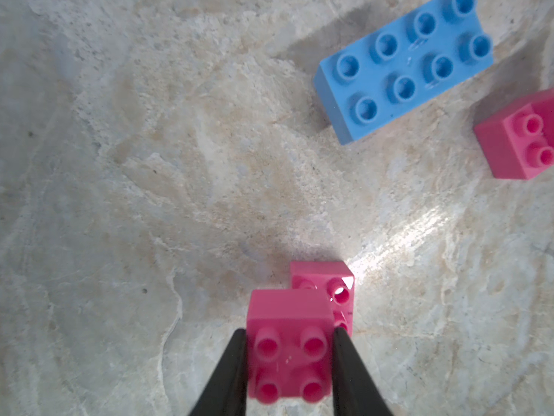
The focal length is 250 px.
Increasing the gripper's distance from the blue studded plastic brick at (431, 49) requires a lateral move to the left.
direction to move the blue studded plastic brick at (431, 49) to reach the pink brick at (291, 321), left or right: left
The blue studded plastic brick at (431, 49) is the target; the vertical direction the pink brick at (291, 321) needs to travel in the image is up.
